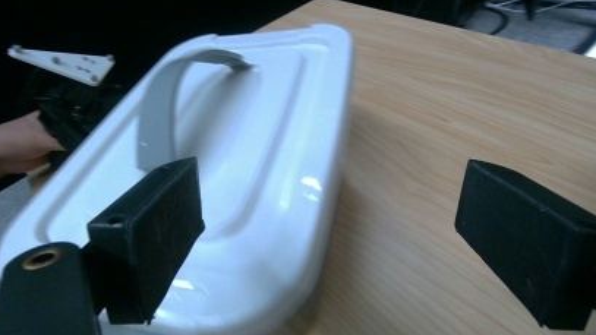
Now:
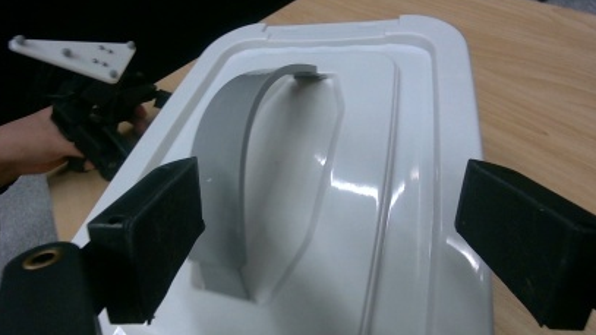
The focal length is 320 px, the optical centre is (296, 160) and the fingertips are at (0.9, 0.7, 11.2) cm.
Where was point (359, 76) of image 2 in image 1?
[276, 64]
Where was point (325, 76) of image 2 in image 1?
[253, 66]
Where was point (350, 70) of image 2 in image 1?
[271, 62]
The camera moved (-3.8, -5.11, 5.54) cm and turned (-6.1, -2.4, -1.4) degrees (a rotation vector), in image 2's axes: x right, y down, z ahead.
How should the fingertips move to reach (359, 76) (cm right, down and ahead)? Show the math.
Match in image 1: (276, 64)
Lens distortion: small
Without the rotation = (276, 64) rotated by (6.1, 2.4, 1.4) degrees = (292, 25)
Disparity in x = 292 - 359 = -67 px
Pixels from centre = 292 - 296 = -4 px
Depth = (focal length * move right - pixels from centre * move ahead) / disparity = (320 * (-3.8) - (-4) * 5.54) / (-67) = (-1216 - (-22.16)) / (-67) = -1193.84 / (-67) = 17.8 cm
Right of the camera = (x - centre x) * depth / focal length = (359 - 296) * 17.8 / 320 = 3.5 cm
Down from the camera = (y - centre y) * depth / focal length = (76 - 160) * 17.8 / 320 = -4.7 cm
Offset = (right, down, depth) - fingertips = (3.5, -4.7, 17.8) - (0.9, 0.7, 11.2) = (2.6, -5.4, 6.6) cm
Between the fingers? no
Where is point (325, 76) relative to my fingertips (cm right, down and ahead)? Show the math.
Match in image 1: (253, 66)
Lens distortion: small
Without the rotation = (253, 66) rotated by (6.1, 2.4, 1.4) degrees = (268, 27)
Disparity in x = 268 - 325 = -57 px
Pixels from centre = 268 - 296 = -28 px
Depth = (focal length * move right - pixels from centre * move ahead) / disparity = (320 * (-3.8) - (-28) * 5.54) / (-57) = (-1216 - (-155.12)) / (-57) = -1060.88 / (-57) = 18.6 cm
Right of the camera = (x - centre x) * depth / focal length = (325 - 296) * 18.6 / 320 = 1.7 cm
Down from the camera = (y - centre y) * depth / focal length = (76 - 160) * 18.6 / 320 = -4.9 cm
Offset = (right, down, depth) - fingertips = (1.7, -4.9, 18.6) - (0.9, 0.7, 11.2) = (0.8, -5.6, 7.4) cm
Between the fingers? no
